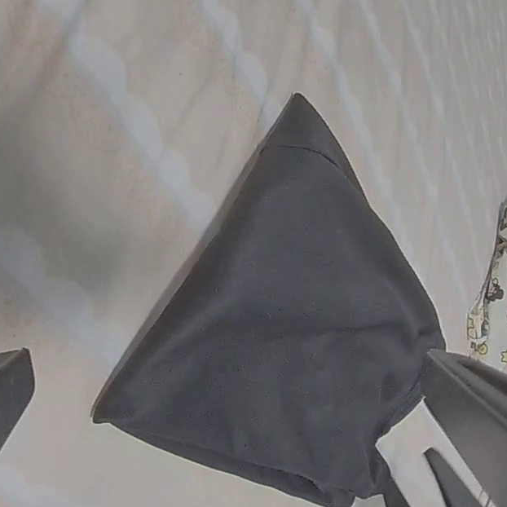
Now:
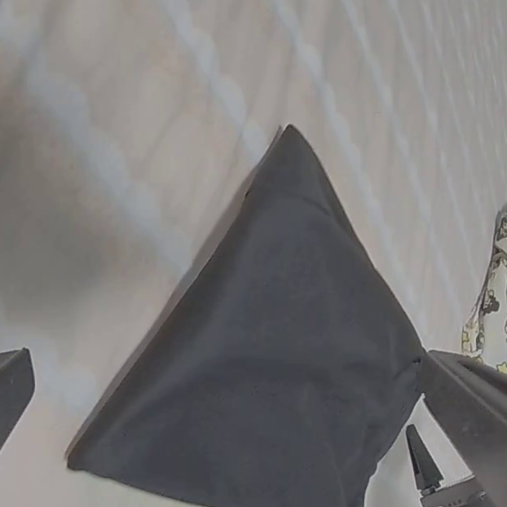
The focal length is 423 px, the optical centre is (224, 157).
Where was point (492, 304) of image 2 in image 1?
[496, 292]
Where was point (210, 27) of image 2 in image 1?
[234, 5]
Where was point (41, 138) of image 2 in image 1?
[81, 100]
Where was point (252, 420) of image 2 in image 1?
[273, 385]
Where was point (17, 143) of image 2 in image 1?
[60, 103]
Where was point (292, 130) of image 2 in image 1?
[303, 99]
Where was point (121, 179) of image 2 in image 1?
[154, 143]
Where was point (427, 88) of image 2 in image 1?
[433, 76]
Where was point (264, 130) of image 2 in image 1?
[281, 101]
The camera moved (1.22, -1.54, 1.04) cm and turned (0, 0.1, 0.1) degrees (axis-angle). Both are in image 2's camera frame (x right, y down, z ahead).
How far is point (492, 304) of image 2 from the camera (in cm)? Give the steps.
Match in image 1: (496, 292)
Lens distortion: too large to triangulate
Estimated depth ≈ 57.2 cm
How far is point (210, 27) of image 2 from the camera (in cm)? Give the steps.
Match in image 1: (234, 5)
Lens distortion: small
Corrected for the turn = (234, 5) rotated by (0, -0.1, -0.1) degrees = (233, 5)
Parallax in x = 233 - 210 = 23 px
Pixels from centre = 233 - 224 = 9 px
Depth = (focal length · move right - pixels from centre · move ahead) / parallax = (423 · 1.22 - 9 · 1.04) / 23 = (516.06 - 9.36) / 23 = 506.7 / 23 = 22.0 cm
